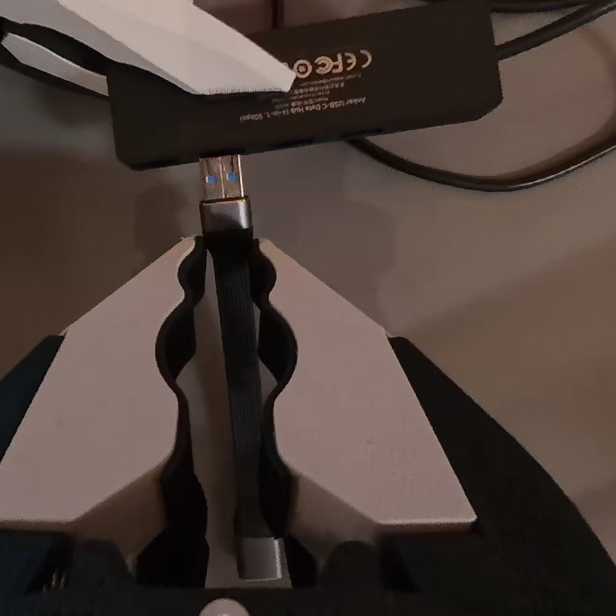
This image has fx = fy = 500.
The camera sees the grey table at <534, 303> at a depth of 18 centimeters.
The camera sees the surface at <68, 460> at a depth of 7 centimeters.
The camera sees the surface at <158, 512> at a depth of 7 centimeters.
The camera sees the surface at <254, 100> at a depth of 14 centimeters.
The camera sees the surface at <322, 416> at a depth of 8 centimeters.
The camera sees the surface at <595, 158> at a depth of 18 centimeters.
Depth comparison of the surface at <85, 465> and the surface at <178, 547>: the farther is the surface at <178, 547>.
